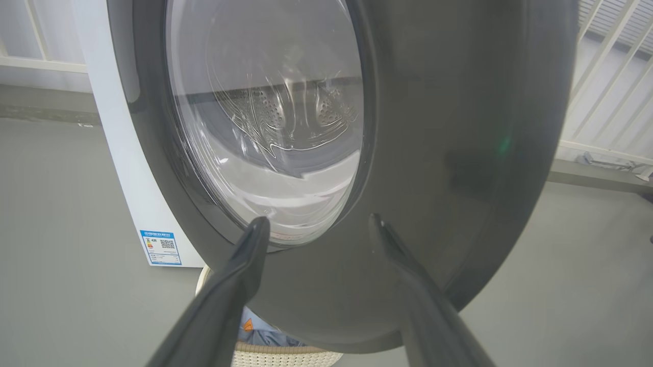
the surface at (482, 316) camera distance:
61.3 cm
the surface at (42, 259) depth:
54.5 cm
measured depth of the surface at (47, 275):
51.8 cm
